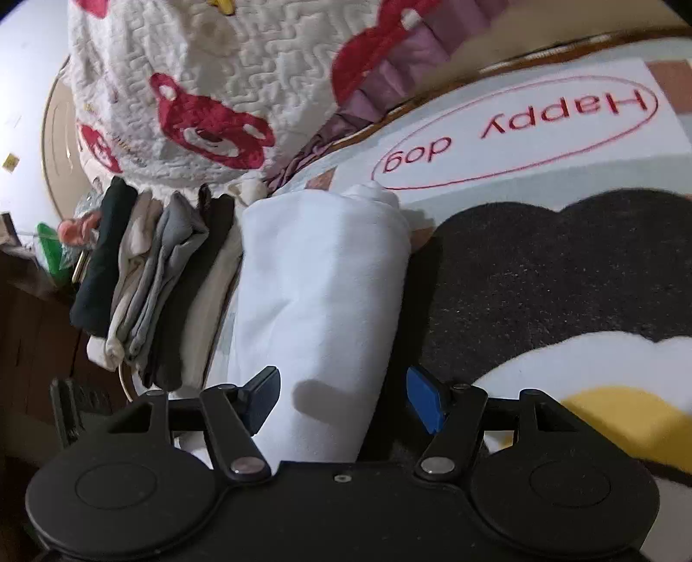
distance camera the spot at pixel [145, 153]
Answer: Roughly 591 millimeters.
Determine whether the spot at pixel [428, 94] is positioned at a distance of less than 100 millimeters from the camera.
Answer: No.
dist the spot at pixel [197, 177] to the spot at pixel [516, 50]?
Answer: Roughly 664 millimeters.
